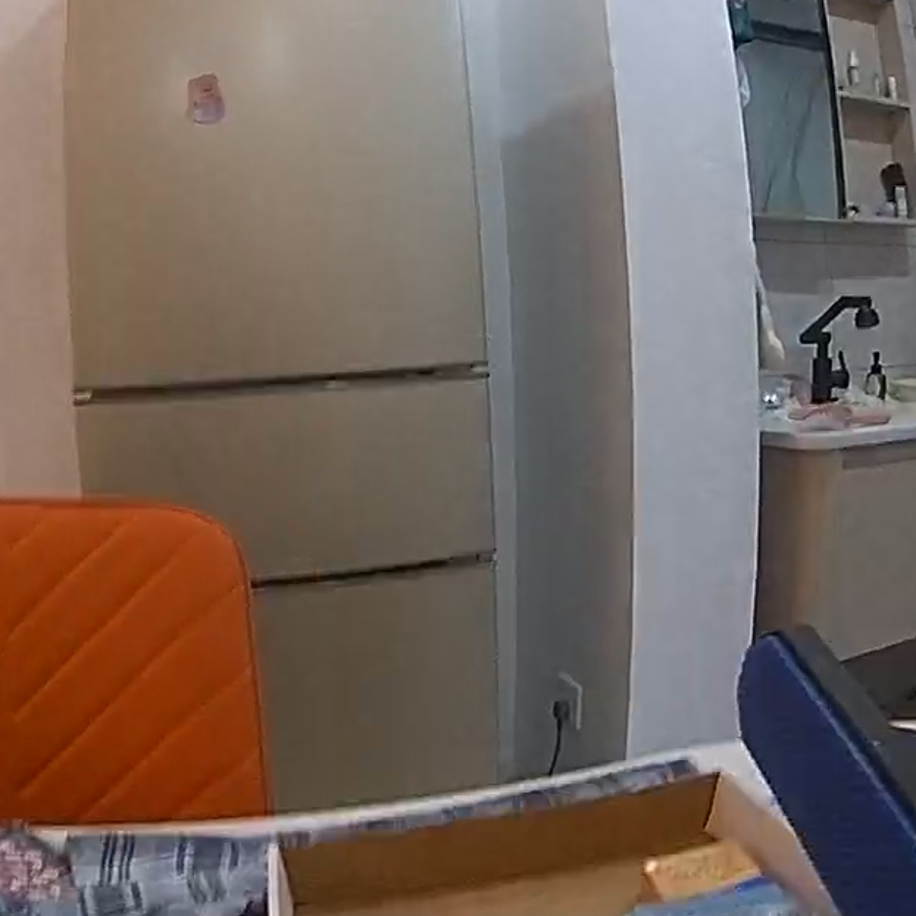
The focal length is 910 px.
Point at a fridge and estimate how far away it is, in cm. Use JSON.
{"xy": [272, 216], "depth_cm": 109.1}
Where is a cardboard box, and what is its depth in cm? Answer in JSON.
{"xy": [550, 866], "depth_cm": 40.3}
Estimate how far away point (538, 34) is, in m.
1.499
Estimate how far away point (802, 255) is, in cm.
183.6
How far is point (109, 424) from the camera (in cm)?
105.3
